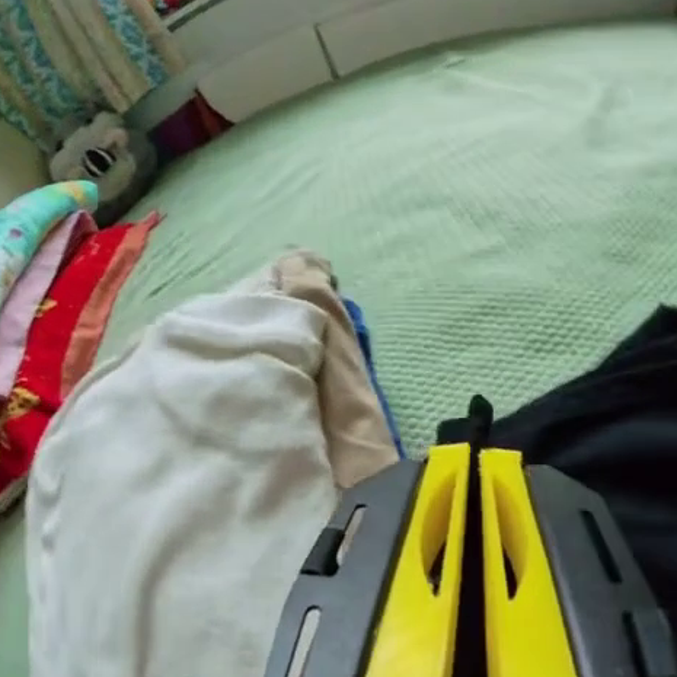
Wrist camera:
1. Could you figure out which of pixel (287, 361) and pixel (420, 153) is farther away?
Pixel (420, 153).
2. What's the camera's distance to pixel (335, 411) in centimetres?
22.8 cm.
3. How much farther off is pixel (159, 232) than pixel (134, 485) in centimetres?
74.6 cm.
